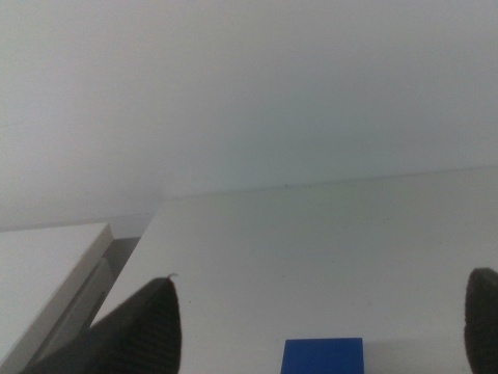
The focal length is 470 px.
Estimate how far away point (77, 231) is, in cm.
59.1
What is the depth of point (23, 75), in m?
0.576
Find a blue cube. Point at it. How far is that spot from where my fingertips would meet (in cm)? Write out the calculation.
Where the fingertips would meet: pixel (322, 309), depth ≈ 11.9 cm
Blue cube: pixel (314, 356), depth ≈ 29.1 cm
Ahead = object depth − fingertip depth = 29.1 − 11.9 = 17.2 cm
Right of the fingertips ≈ 0.1 cm
Down from the fingertips ≈ 7.4 cm
Total distance = √(ahead² + right² + down²) = √(17.2² + 0.1² + 7.4²) = 18.7 cm
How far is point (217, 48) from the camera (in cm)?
56.4
